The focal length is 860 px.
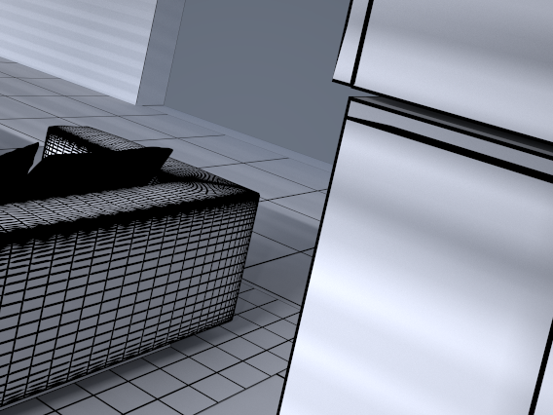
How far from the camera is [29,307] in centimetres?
225

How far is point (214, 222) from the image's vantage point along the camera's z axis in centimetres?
285

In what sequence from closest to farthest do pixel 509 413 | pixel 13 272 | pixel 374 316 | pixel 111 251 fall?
pixel 509 413 → pixel 374 316 → pixel 13 272 → pixel 111 251

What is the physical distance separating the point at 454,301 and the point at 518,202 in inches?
4.6

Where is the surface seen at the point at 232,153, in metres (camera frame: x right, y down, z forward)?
(-0.32, -0.38, 6.15)

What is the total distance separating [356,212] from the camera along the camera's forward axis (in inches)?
35.4

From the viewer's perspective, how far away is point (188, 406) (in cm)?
268

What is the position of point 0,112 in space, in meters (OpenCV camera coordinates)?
(-1.88, -0.63, 5.75)

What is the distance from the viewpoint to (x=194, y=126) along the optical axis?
6798 mm

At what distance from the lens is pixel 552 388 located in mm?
628

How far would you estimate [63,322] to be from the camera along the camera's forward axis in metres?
2.39

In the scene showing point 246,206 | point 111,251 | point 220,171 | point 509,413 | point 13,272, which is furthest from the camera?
point 220,171

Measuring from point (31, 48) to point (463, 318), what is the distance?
744 centimetres

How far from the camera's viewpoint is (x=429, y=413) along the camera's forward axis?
2.90ft

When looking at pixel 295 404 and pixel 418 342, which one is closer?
pixel 418 342

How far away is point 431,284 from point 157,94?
6.60 meters

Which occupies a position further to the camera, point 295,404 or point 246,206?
point 246,206

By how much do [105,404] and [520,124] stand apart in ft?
6.63

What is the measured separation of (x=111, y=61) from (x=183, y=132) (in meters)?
1.20

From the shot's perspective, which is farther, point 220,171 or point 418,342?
point 220,171

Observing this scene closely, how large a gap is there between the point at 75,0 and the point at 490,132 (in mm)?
7023

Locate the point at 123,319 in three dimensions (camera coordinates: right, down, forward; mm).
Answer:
(-452, 321, 2610)

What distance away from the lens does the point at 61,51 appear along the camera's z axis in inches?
295
